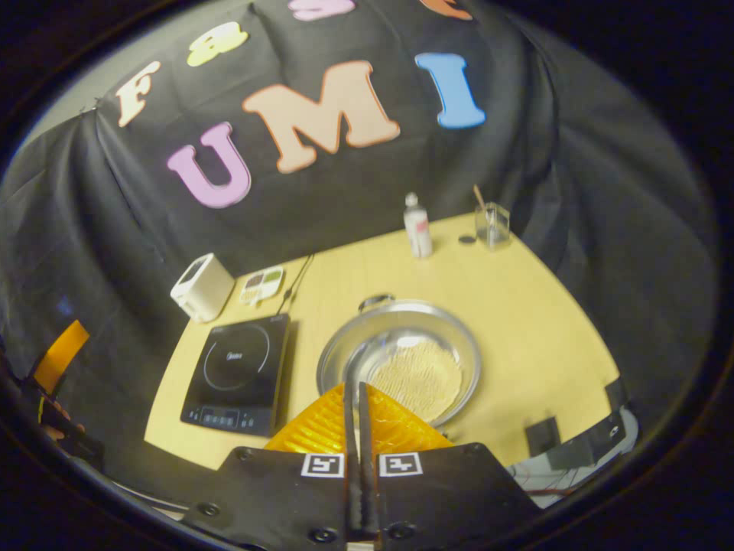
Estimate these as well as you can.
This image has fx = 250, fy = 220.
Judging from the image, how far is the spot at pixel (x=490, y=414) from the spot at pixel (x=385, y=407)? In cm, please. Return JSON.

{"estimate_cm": 32.6}

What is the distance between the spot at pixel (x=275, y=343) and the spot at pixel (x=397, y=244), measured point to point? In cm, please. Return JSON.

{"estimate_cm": 51.1}

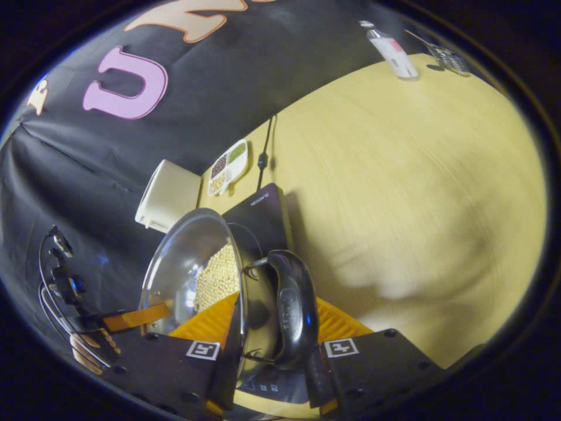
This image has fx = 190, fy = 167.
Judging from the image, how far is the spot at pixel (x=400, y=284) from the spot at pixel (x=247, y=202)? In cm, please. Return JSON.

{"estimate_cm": 24.2}

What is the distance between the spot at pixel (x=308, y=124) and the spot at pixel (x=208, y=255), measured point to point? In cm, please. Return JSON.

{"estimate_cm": 36.1}

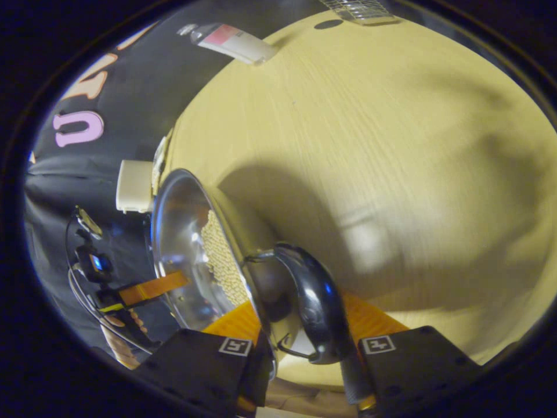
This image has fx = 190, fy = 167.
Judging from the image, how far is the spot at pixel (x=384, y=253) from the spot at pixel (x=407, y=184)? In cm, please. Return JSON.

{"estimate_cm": 5.9}

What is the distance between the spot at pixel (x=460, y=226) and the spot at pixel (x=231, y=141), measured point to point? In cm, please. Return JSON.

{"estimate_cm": 28.5}

